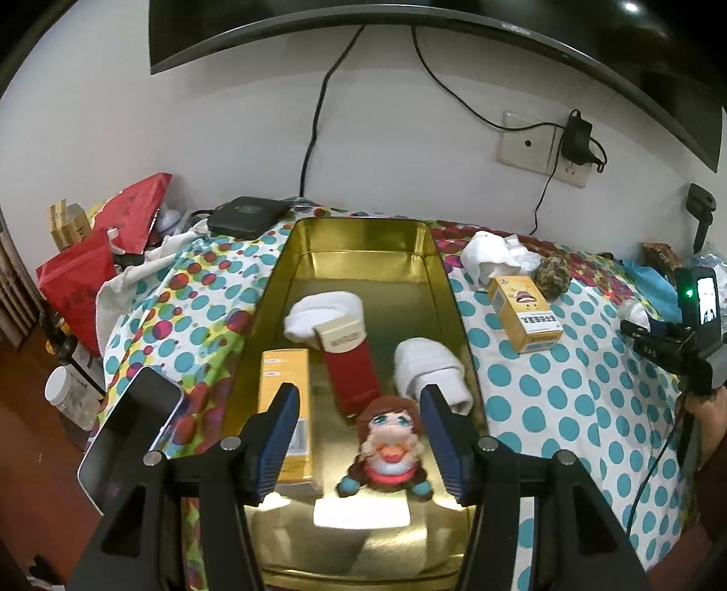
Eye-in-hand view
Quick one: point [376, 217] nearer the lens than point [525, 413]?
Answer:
no
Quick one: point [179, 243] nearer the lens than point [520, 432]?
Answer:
no
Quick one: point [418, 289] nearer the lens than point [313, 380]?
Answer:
no
